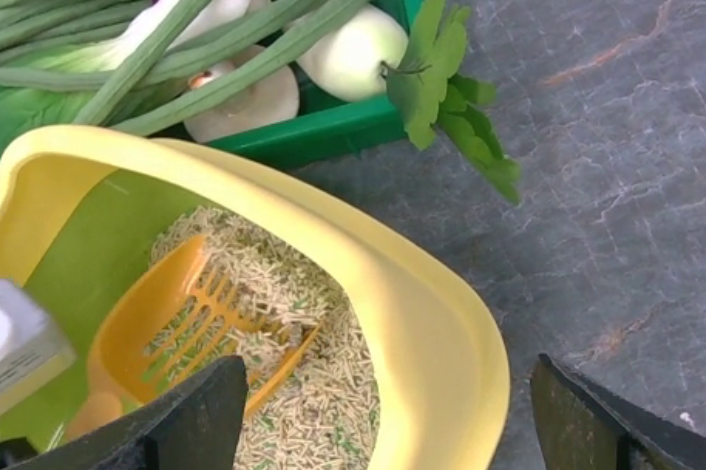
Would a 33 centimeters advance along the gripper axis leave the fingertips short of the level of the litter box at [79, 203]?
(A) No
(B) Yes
A
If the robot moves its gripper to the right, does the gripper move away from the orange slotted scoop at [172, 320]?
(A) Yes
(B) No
A
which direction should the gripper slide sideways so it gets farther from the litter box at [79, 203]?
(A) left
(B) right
B
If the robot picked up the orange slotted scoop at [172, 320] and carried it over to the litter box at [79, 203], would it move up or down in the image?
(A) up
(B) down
A
